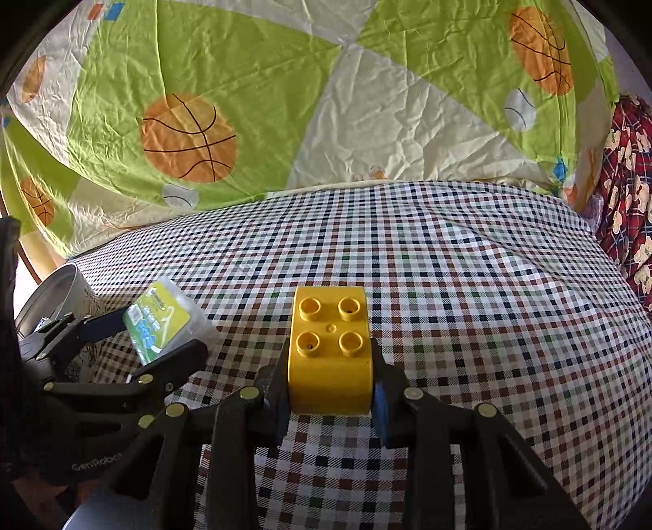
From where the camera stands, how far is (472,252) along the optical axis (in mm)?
216

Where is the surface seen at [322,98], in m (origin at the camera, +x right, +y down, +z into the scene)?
(-0.008, -0.227, 0.251)

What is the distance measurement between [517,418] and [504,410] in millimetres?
12

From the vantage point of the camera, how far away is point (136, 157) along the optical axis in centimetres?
27.4

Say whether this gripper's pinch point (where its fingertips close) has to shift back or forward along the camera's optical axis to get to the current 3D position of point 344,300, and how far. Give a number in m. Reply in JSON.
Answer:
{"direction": "back", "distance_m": 0.026}

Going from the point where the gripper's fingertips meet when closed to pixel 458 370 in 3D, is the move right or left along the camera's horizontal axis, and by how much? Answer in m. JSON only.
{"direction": "right", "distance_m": 0.080}

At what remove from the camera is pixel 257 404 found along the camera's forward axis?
0.237ft

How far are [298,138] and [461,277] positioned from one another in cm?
26.1

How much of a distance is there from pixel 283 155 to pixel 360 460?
1.129ft

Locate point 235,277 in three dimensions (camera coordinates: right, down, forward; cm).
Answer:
(-9.1, -0.3, 23.3)

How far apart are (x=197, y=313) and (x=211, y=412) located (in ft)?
0.254

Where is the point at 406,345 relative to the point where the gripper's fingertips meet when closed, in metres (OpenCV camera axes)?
(0.050, 0.006, 0.028)

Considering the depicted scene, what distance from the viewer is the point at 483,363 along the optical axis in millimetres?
135

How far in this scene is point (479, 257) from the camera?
0.686 feet

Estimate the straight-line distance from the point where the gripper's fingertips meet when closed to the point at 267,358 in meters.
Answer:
0.057

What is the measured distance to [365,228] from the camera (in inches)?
10.38

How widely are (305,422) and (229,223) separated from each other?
0.279 meters

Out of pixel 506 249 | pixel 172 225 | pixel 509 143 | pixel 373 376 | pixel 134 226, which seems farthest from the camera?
pixel 134 226

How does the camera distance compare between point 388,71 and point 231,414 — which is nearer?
point 231,414

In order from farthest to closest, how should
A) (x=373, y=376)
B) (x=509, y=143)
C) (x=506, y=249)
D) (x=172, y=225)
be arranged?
(x=172, y=225) → (x=509, y=143) → (x=506, y=249) → (x=373, y=376)

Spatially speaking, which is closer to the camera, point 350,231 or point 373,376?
point 373,376

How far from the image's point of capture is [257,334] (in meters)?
0.179

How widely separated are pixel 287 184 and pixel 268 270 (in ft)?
0.573

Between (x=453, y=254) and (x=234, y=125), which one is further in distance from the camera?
(x=234, y=125)

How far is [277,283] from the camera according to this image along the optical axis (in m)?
0.217

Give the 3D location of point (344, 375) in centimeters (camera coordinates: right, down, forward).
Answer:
(0.6, 3.5, 8.7)

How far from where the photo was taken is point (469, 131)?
0.853 ft
